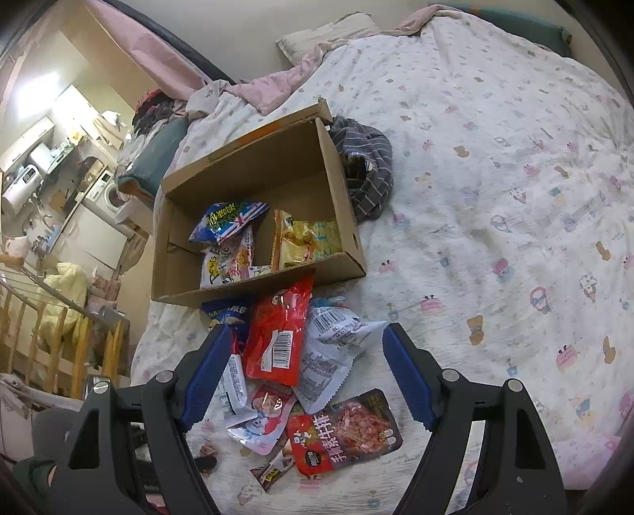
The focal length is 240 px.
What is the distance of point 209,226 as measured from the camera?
13.23 inches

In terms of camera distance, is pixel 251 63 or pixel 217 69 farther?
pixel 251 63

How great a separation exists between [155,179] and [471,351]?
2.493 feet

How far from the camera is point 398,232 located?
282 millimetres

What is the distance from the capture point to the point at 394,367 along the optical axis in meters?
0.094

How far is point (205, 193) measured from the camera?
36.4cm

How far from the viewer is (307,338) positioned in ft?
0.676

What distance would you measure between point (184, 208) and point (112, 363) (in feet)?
4.563

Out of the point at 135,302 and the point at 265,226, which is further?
the point at 135,302

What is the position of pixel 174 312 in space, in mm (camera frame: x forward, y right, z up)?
(394, -242, -89)

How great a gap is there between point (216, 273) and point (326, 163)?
0.211 meters

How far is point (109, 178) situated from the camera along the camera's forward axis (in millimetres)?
2065

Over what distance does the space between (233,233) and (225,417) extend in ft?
0.774

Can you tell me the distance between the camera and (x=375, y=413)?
0.181 meters

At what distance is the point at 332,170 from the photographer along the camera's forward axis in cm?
23.9

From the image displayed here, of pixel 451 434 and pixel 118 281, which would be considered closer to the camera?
pixel 451 434

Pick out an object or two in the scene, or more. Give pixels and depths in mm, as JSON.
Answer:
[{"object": "grey striped cloth", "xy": [366, 170], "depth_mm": 285}, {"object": "bed", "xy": [495, 190], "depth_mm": 224}, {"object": "cardboard box", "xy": [253, 198], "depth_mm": 393}, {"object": "barcode", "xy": [328, 321], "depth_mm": 207}]

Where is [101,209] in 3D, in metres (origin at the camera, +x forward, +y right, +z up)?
(1.924, -2.261, 0.594)
